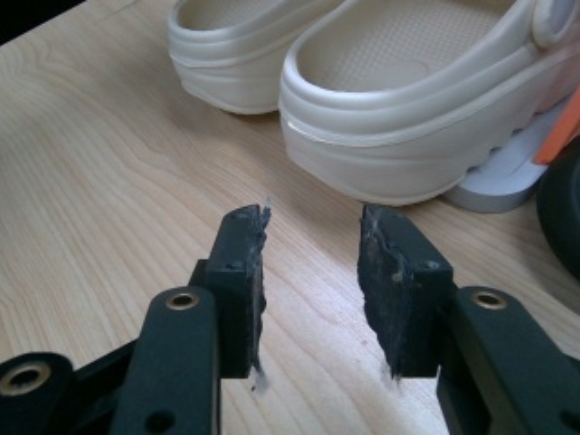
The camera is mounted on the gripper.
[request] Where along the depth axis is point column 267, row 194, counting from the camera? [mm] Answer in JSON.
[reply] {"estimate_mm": 210}
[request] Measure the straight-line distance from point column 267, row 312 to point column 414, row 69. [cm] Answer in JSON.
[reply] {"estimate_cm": 12.7}
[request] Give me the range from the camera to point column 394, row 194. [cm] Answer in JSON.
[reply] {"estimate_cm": 16.1}
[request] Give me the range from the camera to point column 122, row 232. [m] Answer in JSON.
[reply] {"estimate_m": 0.214}
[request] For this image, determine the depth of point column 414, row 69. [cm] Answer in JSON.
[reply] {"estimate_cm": 18.0}
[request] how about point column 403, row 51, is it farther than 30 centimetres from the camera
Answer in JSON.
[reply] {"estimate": false}
